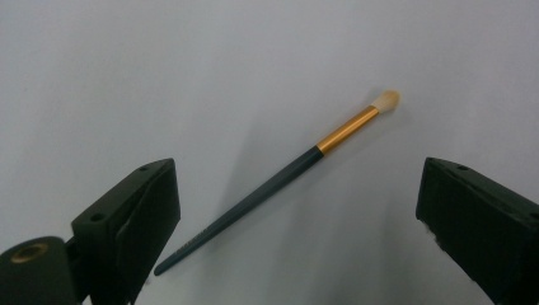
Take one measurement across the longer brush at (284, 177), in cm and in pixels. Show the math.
Physical size ~ 16.1 cm
Edges: (155, 275), (397, 93)
Size in the image = sqrt((397 - 155)**2 + (275 - 93)**2) = 303 px
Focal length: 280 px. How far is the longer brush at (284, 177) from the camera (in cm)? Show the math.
Distance from the camera = focal length * physical size / size in the image = 280 * 16.1 / 303 = 14.9 cm
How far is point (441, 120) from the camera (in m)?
0.144
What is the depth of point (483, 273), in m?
0.070
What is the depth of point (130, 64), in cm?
15.9
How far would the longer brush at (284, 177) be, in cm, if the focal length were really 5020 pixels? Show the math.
Distance from the camera = focal length * physical size / size in the image = 5020 * 16.1 / 303 = 266.7 cm
